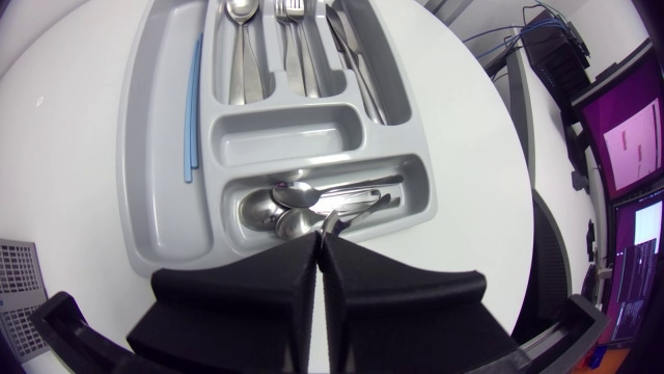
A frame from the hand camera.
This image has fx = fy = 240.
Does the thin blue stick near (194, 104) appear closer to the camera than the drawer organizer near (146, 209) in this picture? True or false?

false

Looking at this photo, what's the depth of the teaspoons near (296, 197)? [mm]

about 197 mm

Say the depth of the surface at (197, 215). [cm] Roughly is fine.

about 19 cm

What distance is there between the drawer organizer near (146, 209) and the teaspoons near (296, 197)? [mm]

about 141 mm

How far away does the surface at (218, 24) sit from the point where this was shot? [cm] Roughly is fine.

about 21 cm

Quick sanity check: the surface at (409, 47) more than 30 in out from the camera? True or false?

false

